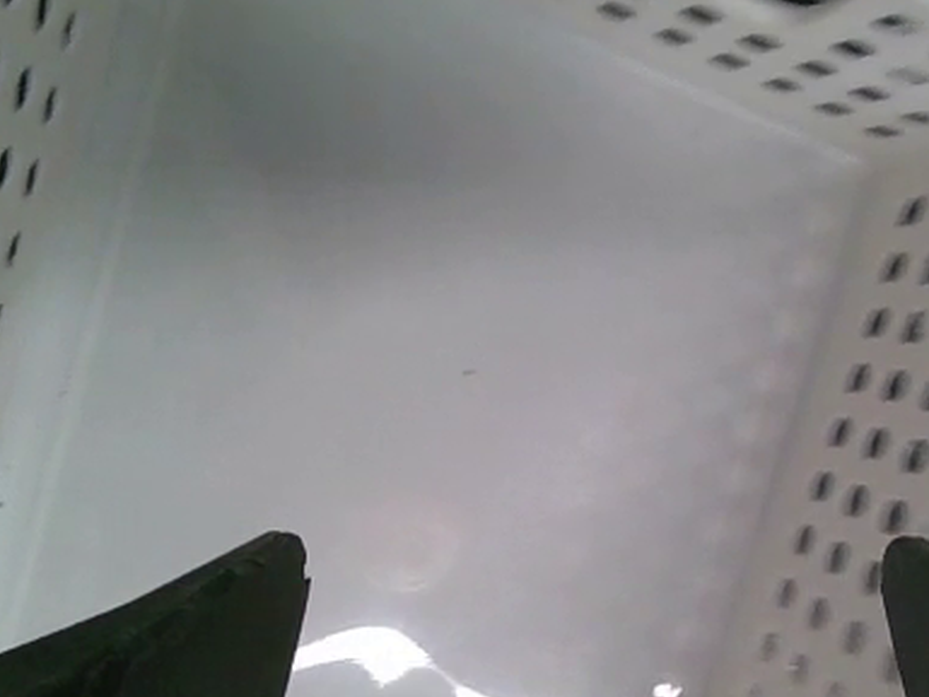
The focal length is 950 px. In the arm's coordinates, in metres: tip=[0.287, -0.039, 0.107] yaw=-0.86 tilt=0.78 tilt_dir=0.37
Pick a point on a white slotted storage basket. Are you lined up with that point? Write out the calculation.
White slotted storage basket: at (370, 206)
Spot straight below the gripper: (478, 457)
Gap right in the image ≈ -0.025 m
Gap up in the image ≈ 0.063 m
Image right, in the arm's axes = (cos(yaw), sin(yaw)) = (cos(-0.86), sin(-0.86)) = (0.652, -0.758)
Image up, in the arm's axes = (-sin(yaw), cos(yaw)) = (0.758, 0.652)
Move = gap right * image right + gap up * image up = -0.025 * (0.652, -0.758) + 0.063 * (0.758, 0.652) = (0.031, 0.060) m
New position = tip + move = (0.287, -0.039) + (0.031, 0.060) = (0.318, 0.021) m
Distance to move = sqrt(0.031^2 + 0.060^2) = 0.068 m
Lined up (within 0.02 m)? 0.068 >= 0.02, so no
